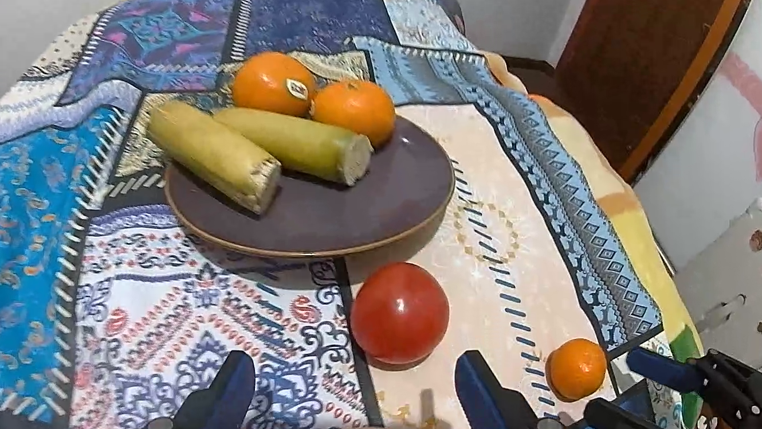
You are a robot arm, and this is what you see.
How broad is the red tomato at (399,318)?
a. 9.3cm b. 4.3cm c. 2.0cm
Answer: b
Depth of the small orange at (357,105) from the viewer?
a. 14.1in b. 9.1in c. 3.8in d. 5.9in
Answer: b
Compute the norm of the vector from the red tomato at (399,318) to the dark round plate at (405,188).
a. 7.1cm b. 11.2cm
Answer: b
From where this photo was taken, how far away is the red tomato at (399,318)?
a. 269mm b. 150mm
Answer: b
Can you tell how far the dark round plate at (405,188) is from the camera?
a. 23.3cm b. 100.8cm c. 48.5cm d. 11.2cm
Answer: a
